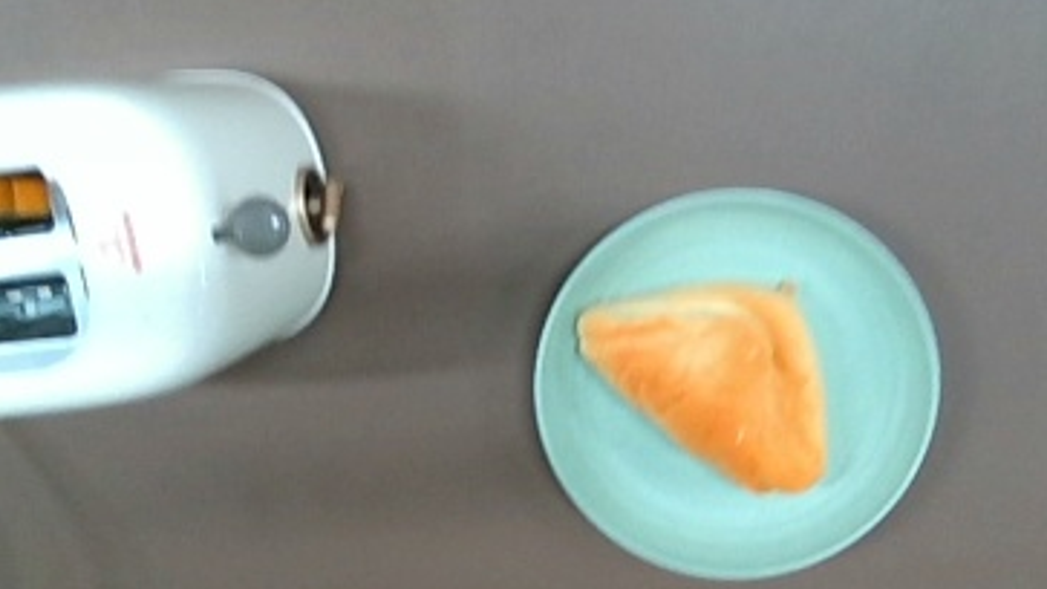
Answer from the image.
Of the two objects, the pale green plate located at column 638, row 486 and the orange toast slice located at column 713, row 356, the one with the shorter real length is the orange toast slice.
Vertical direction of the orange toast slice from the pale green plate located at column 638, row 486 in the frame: up
